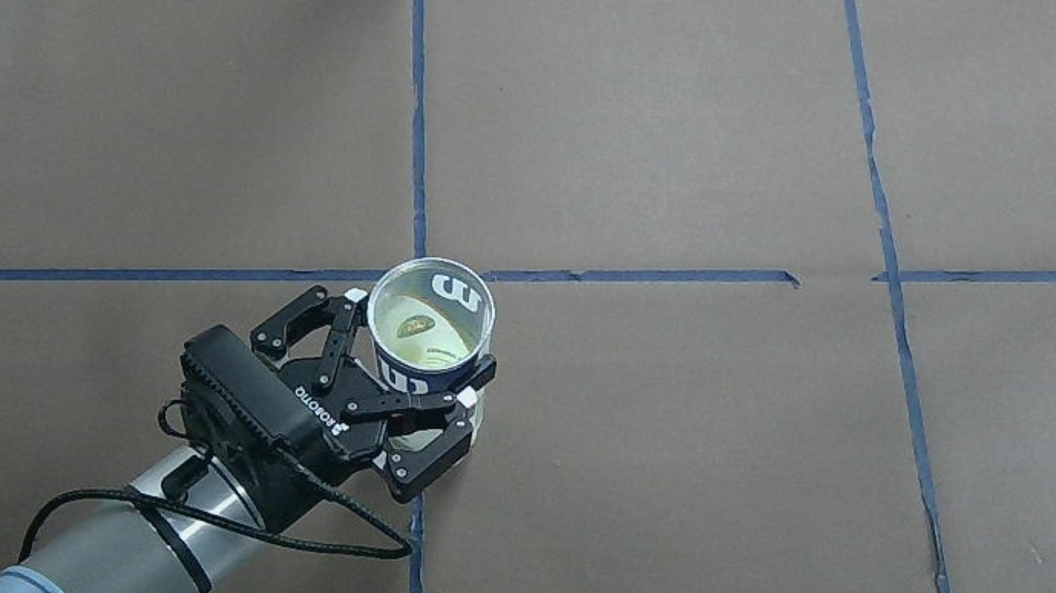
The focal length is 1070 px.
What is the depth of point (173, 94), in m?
0.96
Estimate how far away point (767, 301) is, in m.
0.89
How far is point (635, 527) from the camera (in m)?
0.82
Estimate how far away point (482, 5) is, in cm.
99.5
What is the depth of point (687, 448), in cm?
84.9
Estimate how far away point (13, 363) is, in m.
0.86
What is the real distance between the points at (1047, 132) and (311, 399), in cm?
72.6
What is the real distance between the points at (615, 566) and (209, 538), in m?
0.35
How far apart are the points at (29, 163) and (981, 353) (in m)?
0.82
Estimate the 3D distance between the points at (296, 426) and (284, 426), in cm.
0.6
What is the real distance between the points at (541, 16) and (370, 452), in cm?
54.7
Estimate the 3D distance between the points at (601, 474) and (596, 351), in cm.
10.3
